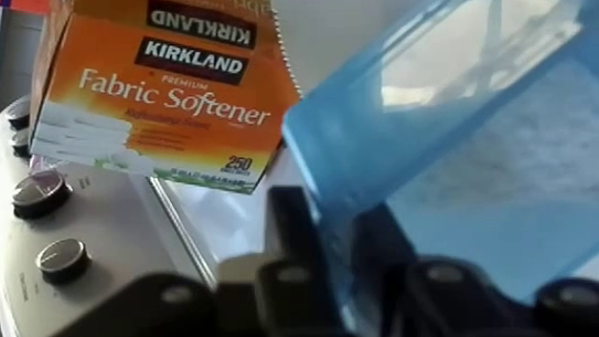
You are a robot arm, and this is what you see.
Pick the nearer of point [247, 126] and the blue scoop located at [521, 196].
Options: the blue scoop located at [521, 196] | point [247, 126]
the blue scoop located at [521, 196]
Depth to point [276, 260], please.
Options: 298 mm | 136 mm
136 mm
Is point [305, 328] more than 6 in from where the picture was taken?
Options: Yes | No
No
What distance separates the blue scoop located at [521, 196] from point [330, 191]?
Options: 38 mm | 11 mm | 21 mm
38 mm
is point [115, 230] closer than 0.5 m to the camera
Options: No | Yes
No
